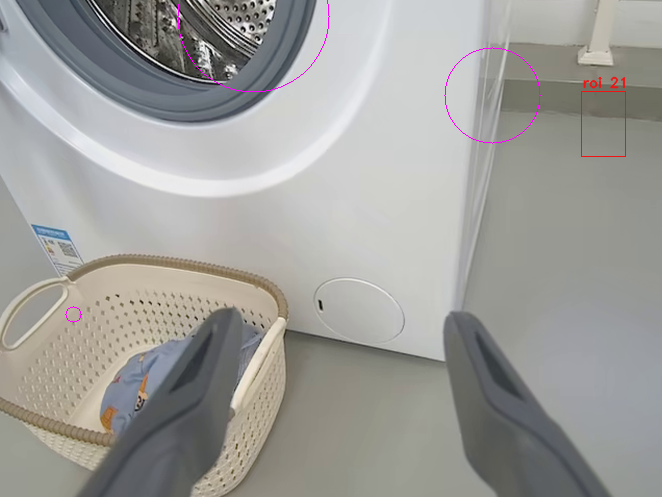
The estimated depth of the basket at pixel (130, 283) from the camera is 24.3 in.
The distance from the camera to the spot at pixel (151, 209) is 22.8 in.
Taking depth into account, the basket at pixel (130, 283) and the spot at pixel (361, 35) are 15.7 in apart.
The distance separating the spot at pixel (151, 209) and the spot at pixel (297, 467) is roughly 12.4 in.
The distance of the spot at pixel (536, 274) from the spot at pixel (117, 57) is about 22.8 in.
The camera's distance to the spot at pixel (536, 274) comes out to 28.0 in.
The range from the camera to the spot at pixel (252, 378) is 16.8 in.
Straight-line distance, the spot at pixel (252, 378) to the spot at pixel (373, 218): 7.1 in.
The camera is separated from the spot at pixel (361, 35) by 15.6 in.
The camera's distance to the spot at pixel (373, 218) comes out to 19.1 in.
